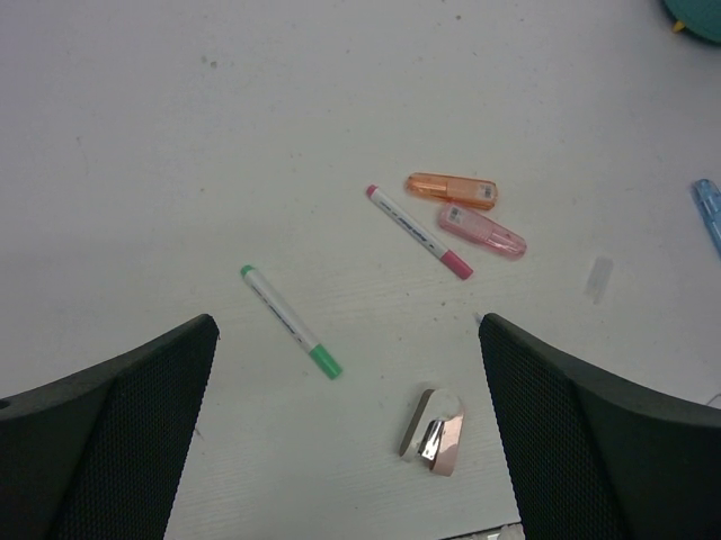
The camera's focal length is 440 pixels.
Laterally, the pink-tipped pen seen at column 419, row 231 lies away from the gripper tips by six centimetres to the right.
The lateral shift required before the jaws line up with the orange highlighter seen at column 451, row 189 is nine centimetres to the right.
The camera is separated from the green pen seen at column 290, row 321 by thirty-seven centimetres.
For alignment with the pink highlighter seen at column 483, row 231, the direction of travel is right.
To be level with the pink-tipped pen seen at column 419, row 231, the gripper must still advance twenty-one centimetres.
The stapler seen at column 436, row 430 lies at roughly thirty-five centimetres from the camera.
